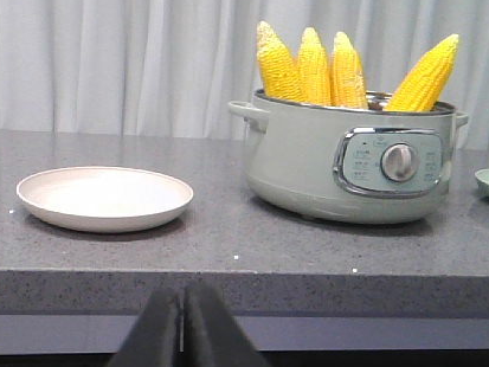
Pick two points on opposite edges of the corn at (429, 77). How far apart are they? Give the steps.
Physical size ≈ 4.4 cm
Opposite edges: (413, 66), (443, 87)
Size in the image = √((443 - 413)² + (87 - 66)²) = 37 px
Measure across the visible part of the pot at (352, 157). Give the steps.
Physical size ≈ 22.9 cm
Opposite edges: (245, 155), (451, 159)
Size in the image = √((451 - 245)² + (159 - 155)²) = 206 px
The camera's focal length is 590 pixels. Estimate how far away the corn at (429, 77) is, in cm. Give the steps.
Depth = focal length · physical size / size in the image = 590 · 4.4 / 37 = 70.2 cm
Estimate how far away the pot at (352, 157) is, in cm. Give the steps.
Depth = focal length · physical size / size in the image = 590 · 22.9 / 206 = 65.6 cm
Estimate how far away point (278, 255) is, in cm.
56.9
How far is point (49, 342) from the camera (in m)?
0.532
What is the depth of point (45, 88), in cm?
109.1
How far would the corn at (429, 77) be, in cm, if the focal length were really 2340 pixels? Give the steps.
Depth = focal length · physical size / size in the image = 2340 · 4.4 / 37 = 278.3 cm
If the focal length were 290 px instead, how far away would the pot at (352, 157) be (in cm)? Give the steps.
Depth = focal length · physical size / size in the image = 290 · 22.9 / 206 = 32.2 cm
